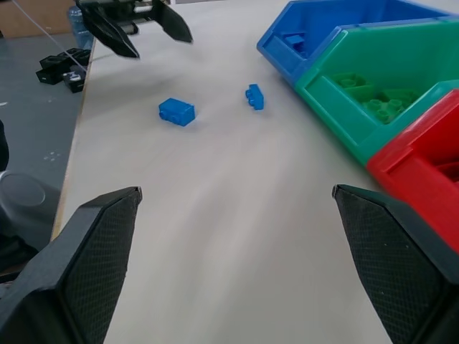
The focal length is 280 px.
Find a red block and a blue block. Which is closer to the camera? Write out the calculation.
Red block: at (417, 166), depth ~ 17.0 cm
Blue block: at (176, 111), depth ~ 27.4 cm
Comparison: 17.0 < 27.4
Closer: red block
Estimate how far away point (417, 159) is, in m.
0.17
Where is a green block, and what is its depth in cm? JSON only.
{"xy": [356, 91], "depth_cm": 24.7}
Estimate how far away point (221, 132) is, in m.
0.27
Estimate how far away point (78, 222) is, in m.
0.07
